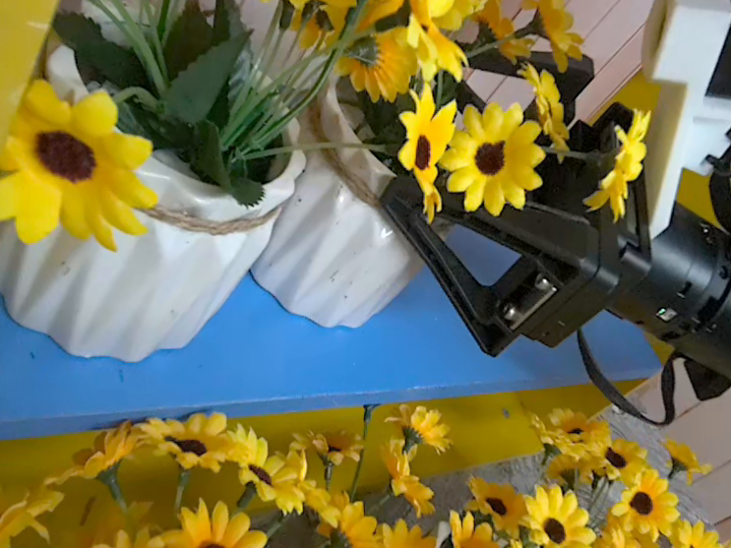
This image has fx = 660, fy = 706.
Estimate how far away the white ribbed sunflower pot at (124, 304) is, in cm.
21.1
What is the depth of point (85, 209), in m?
0.140
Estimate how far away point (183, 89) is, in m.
0.190
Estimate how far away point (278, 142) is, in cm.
23.4
